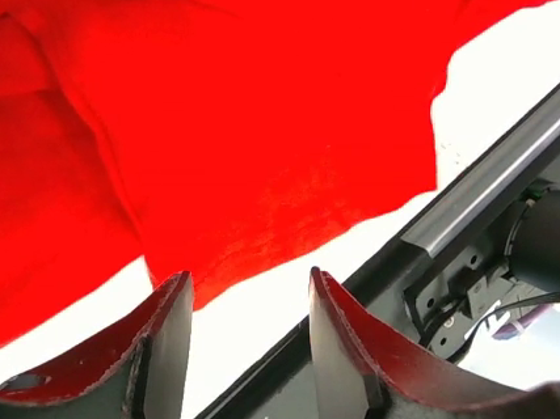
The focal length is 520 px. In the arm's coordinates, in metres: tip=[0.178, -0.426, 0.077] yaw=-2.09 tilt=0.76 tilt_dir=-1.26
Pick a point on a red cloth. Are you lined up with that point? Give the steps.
Red cloth: at (76, 88)
Going straight down, the gripper lands at: (165, 225)
Offset right in the image ≈ -0.030 m
Offset up in the image ≈ 0.053 m
Image right, in the arm's axes = (cos(yaw), sin(yaw)) = (cos(-2.09), sin(-2.09)) = (-0.496, -0.868)
Image up, in the arm's axes = (-sin(yaw), cos(yaw)) = (0.868, -0.496)
Move = offset right × image right + offset up × image up = -0.030 × (-0.496, -0.868) + 0.053 × (0.868, -0.496) = (0.061, 0.000) m
Target = tip + move = (0.178, -0.426) + (0.061, 0.000) = (0.239, -0.426) m
Distance to move = √(0.061² + 0.000²) = 0.061 m
Lined up (within 0.02 m)? 0.061 ≥ 0.02, so no
